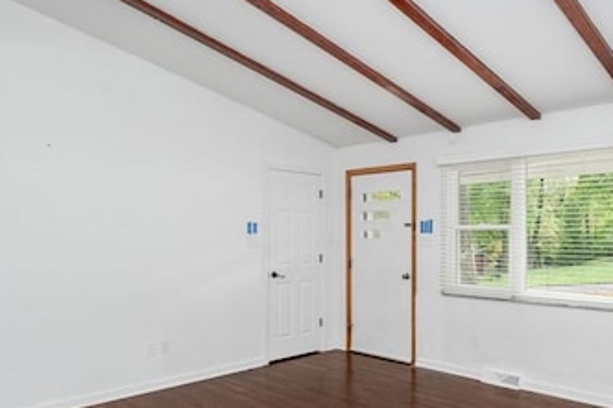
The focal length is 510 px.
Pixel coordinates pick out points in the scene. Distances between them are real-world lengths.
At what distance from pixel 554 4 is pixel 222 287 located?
12.6ft

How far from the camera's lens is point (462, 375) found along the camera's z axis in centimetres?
466

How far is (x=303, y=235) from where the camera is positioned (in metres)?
5.97

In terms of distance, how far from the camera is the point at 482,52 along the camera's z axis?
11.4 feet

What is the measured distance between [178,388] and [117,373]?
521 millimetres

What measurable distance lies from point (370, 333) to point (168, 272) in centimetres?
227

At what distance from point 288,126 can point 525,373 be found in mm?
3568

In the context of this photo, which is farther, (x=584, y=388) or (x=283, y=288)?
(x=283, y=288)

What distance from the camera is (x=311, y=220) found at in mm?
6068

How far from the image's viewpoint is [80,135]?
4564mm

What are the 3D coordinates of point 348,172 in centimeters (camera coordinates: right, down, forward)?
(53, -35, 607)

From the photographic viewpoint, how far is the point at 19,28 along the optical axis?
4.38 metres

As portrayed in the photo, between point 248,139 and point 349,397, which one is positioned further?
point 248,139

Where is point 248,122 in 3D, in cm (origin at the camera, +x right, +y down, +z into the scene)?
(-54, -81, 554)

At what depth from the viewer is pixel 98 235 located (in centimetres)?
458

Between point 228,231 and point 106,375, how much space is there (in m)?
1.66

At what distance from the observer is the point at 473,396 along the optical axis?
4069 millimetres

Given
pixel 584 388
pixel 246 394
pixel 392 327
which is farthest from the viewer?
pixel 392 327

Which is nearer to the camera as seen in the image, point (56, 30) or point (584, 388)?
point (584, 388)

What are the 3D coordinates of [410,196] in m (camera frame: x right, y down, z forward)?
(1.14, -0.07, 5.36)

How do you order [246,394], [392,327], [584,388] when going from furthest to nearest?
[392,327] > [246,394] > [584,388]

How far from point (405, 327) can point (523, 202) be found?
6.15ft

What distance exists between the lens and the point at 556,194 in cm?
414
